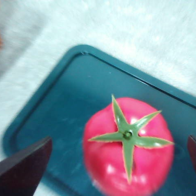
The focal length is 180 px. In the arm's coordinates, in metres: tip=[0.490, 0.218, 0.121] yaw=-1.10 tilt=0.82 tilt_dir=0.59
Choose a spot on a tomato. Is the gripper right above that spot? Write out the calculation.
Tomato: pixel (128, 150)
Going straight down, the gripper lands at: (122, 143)
Offset right in the image ≈ 0.004 m
Offset up in the image ≈ -0.005 m
Image right, in the arm's axes = (cos(yaw), sin(yaw)) = (cos(-1.10), sin(-1.10)) = (0.454, -0.891)
Image up, in the arm's axes = (-sin(yaw), cos(yaw)) = (0.891, 0.454)
Move = offset right * image right + offset up * image up = 0.004 * (0.454, -0.891) + (-0.005) * (0.891, 0.454) = (-0.003, -0.006) m
Target = tip + move = (0.490, 0.218) + (-0.003, -0.006) = (0.487, 0.212) m
Length of the move = sqrt((-0.003)^2 + (-0.006)^2) = 0.007 m
Lined up (within 0.02 m)? 0.007 < 0.02, so yes
